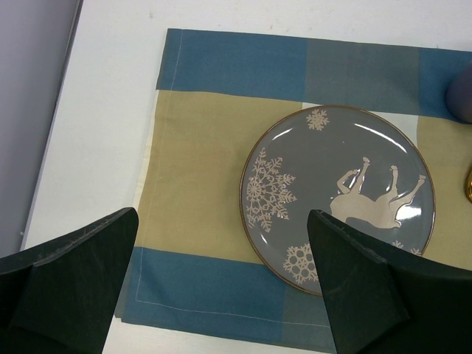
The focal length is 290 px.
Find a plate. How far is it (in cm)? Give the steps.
Position in the image: (338, 160)
Endpoints: (245, 228), (422, 158)
Size in the image = sqrt((422 - 245)^2 + (228 - 158)^2) = 190 px
Actual size ≈ 21.3 cm
Distance from the camera = focal length * actual size / size in the image = 290 * 21.3 / 190 = 32.5 cm
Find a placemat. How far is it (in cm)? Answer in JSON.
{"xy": [199, 279], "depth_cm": 32.3}
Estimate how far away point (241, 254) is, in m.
0.325
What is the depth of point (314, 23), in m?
0.372
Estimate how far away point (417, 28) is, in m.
0.364
